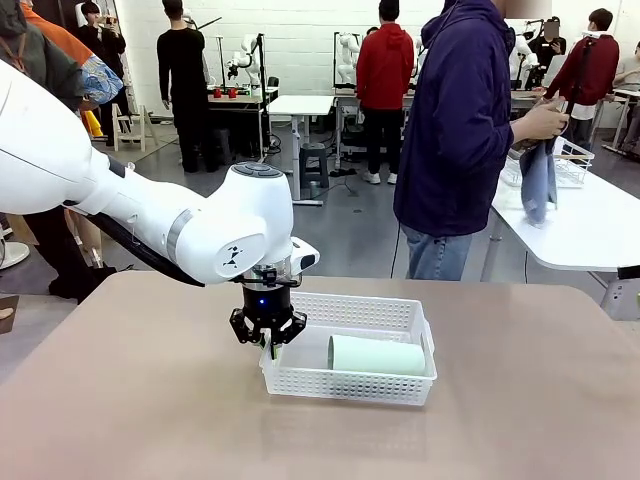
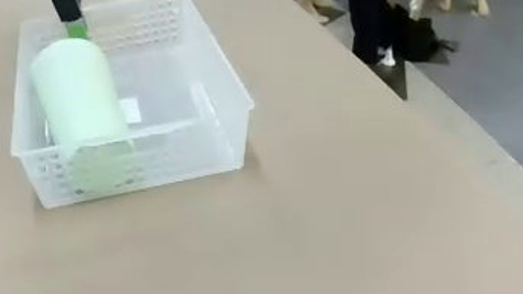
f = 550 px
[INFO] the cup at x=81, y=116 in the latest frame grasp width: 0.07 m
